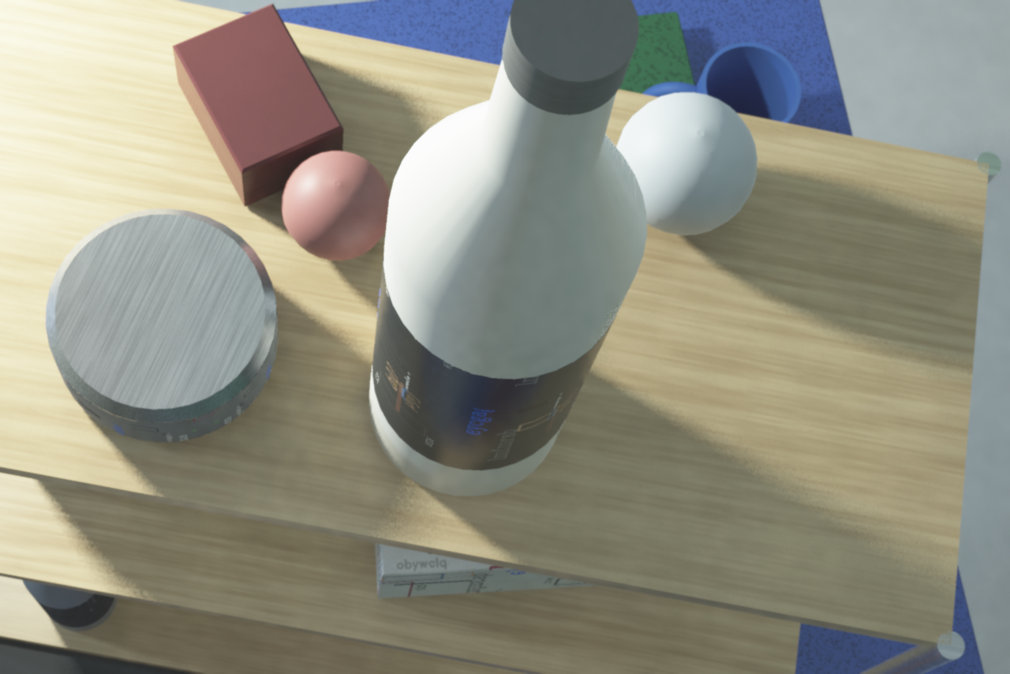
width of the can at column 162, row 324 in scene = 84 mm
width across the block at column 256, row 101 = 49 mm
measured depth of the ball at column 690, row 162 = 667 mm
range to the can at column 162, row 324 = 644 mm
